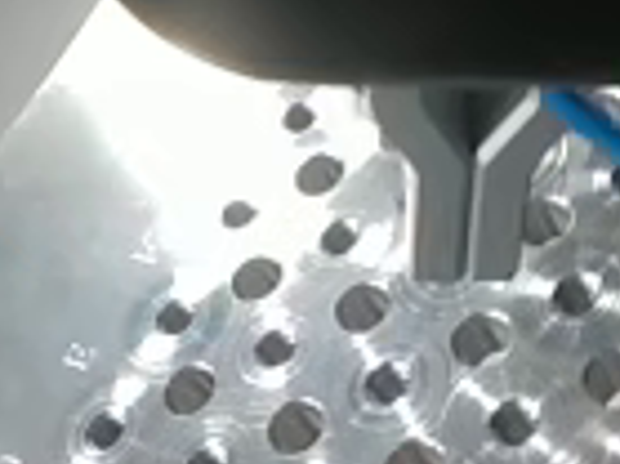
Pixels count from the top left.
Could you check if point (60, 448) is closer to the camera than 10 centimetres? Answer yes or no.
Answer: no
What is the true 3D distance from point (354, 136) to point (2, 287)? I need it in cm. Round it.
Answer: 7 centimetres
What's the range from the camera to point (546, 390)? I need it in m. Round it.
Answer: 0.17 metres
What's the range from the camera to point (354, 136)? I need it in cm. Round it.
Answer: 21 centimetres
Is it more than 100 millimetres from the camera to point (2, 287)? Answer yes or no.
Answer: yes
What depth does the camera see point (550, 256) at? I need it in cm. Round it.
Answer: 18 centimetres
